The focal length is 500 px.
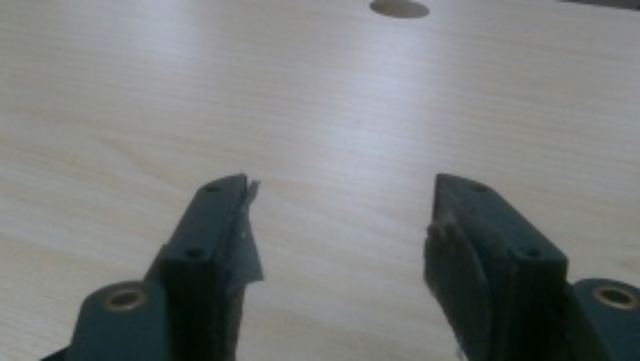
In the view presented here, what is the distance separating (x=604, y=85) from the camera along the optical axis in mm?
317

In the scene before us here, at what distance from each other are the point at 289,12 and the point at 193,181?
22.3cm

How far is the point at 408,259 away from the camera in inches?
7.43

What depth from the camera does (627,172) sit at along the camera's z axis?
24.3cm

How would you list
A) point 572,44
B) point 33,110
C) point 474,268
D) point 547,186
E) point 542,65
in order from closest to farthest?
point 474,268, point 547,186, point 33,110, point 542,65, point 572,44

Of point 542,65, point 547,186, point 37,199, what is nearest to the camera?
point 37,199

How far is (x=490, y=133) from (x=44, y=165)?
0.22 meters

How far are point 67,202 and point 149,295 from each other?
15.9 cm

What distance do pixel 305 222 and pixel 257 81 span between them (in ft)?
0.41

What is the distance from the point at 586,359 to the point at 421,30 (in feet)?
1.12

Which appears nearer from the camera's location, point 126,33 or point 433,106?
point 433,106

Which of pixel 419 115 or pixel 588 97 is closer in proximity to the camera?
pixel 419 115

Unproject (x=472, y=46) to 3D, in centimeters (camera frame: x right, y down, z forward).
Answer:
(10.7, -9.4, 35.6)

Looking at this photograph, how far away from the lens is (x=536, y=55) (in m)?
0.35

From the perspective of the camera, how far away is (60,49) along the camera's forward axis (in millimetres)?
317

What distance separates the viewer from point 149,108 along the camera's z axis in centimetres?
26.5

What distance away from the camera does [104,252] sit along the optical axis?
18.1 cm

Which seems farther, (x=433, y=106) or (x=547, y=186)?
(x=433, y=106)

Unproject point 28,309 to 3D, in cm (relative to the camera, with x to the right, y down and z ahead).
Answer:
(-9.6, 4.3, 15.9)

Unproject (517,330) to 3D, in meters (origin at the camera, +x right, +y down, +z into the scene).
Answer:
(0.030, 0.022, 0.076)

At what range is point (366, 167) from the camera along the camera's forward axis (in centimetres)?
23.3

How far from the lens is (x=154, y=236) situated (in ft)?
0.62

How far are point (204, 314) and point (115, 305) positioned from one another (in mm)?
12
